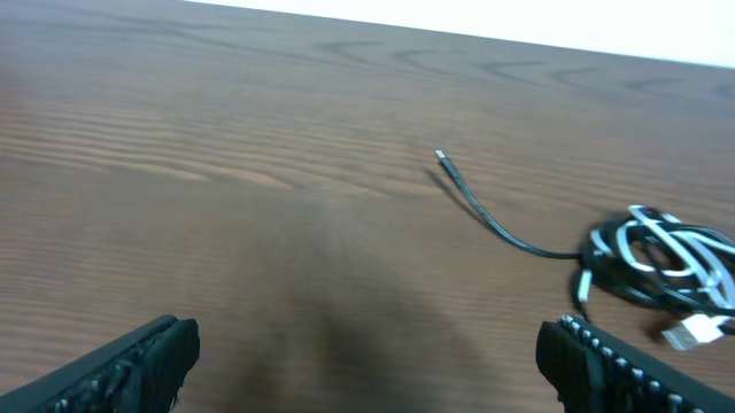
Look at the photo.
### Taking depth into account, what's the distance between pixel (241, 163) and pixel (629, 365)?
Approx. 27.7 centimeters.

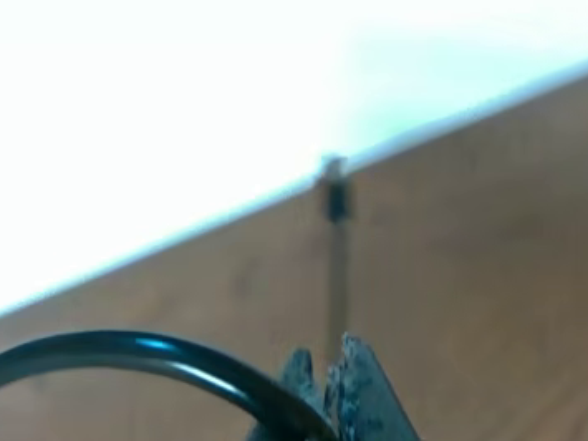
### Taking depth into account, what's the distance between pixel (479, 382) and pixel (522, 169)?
Approx. 23.3 centimeters.

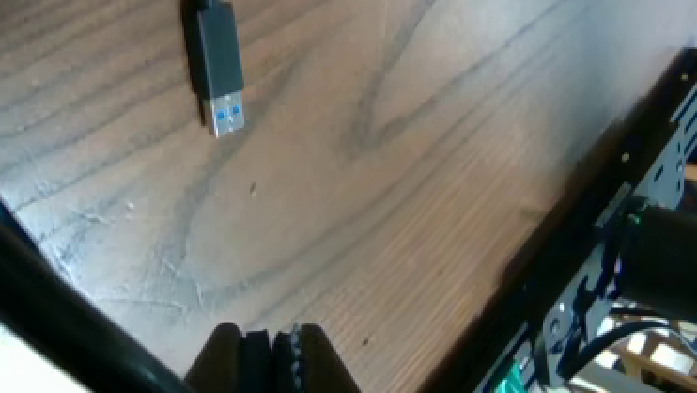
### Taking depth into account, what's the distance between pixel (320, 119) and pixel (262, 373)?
Approx. 15.5 centimeters.

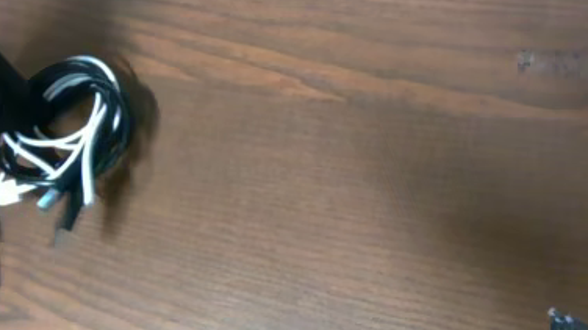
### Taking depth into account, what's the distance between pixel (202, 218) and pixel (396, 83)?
Approx. 14.8 centimeters.

